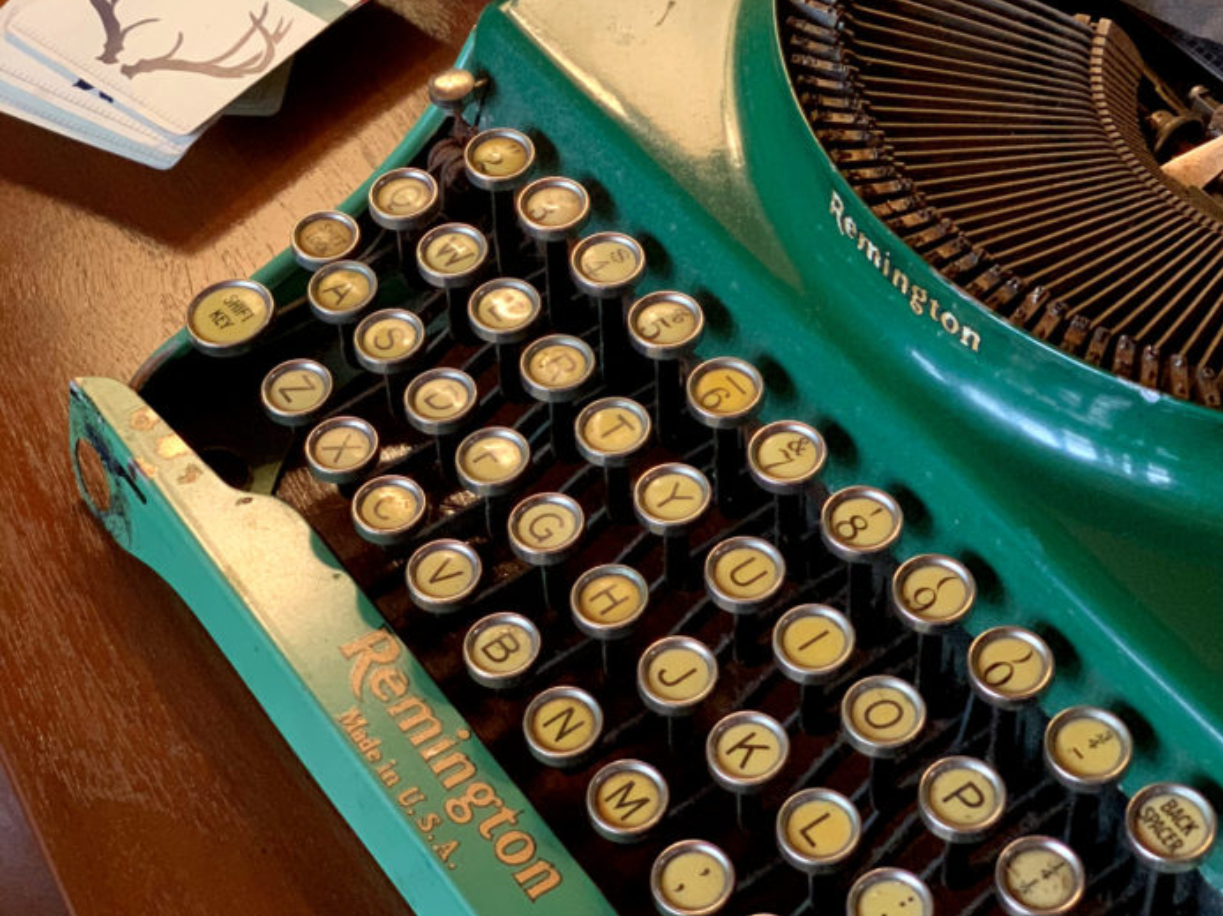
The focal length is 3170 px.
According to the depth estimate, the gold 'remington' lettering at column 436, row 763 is 624 millimetres from the camera.
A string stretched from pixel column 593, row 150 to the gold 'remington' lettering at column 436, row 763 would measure 136 millimetres.
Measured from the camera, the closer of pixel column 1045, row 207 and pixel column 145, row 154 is pixel column 1045, row 207.
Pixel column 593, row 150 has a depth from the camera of 684 millimetres.
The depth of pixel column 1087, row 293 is 627 millimetres.
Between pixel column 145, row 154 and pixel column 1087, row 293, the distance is 238 millimetres.
